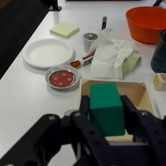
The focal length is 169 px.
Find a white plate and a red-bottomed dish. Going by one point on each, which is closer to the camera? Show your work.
White plate: pixel (48, 52), depth ~ 51.3 cm
Red-bottomed dish: pixel (62, 78), depth ~ 42.6 cm
Comparison: 42.6 < 51.3
Closer to the camera: red-bottomed dish
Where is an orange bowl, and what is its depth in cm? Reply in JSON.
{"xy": [151, 23], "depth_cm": 60.9}
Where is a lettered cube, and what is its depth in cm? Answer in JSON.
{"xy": [163, 81], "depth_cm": 37.8}
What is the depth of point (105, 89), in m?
0.17
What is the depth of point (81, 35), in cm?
58.7
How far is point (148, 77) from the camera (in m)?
0.43
